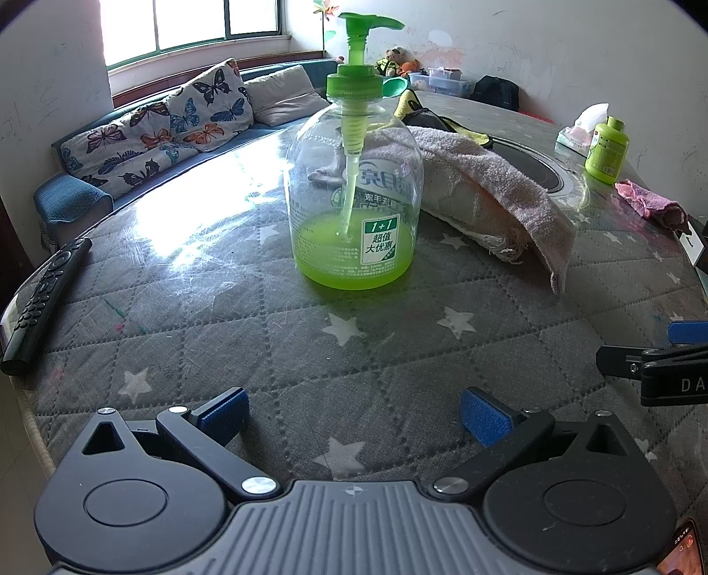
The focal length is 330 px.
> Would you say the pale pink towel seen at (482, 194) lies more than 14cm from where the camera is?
yes
